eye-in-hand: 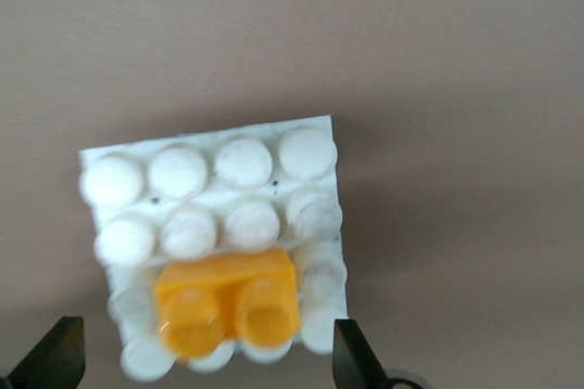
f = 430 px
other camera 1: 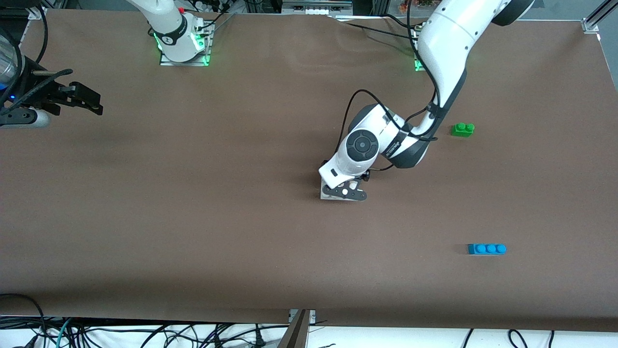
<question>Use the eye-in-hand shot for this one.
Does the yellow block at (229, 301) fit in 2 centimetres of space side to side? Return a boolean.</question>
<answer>False</answer>
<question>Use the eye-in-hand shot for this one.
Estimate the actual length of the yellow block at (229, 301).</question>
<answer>That's around 6 centimetres.</answer>
